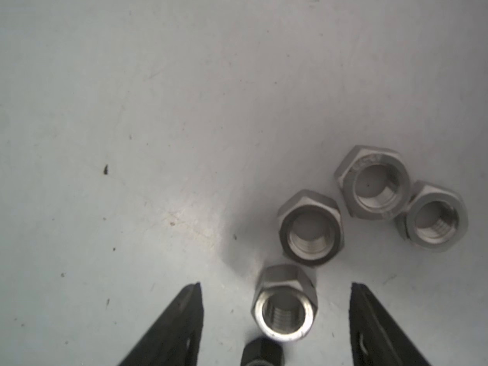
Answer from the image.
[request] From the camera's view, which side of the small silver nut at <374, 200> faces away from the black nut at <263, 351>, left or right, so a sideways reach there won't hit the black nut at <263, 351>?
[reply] Right
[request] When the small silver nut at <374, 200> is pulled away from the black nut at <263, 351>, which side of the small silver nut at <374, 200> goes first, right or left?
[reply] Right
